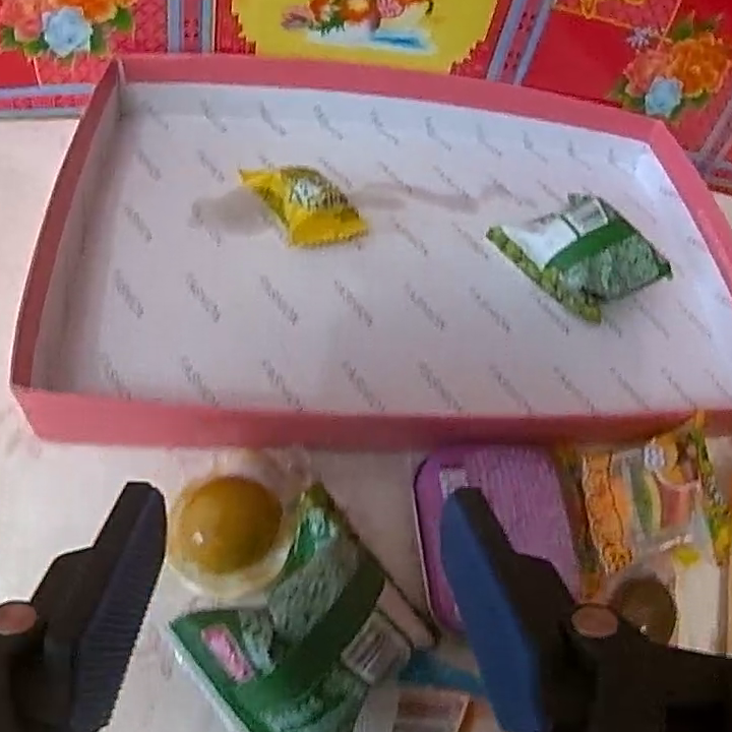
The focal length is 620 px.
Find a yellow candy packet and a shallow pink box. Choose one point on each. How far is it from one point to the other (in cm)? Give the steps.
Yellow candy packet: pixel (305, 203), depth ≈ 23.6 cm
Shallow pink box: pixel (407, 427), depth ≈ 17.6 cm
Offset in the image plane ≈ 8.2 cm
Depth offset = 23.6 − 17.6 = 6.0 cm
Total distance = √(offset in the image plane² + depth offset²) = √(8.2² + 6.0²) = 10.2 cm
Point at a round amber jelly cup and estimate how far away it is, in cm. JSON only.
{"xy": [226, 526], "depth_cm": 15.6}
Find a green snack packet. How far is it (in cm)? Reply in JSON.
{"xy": [315, 646], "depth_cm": 11.8}
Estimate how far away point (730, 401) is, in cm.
22.5
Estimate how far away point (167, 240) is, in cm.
24.1
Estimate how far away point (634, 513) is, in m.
0.17
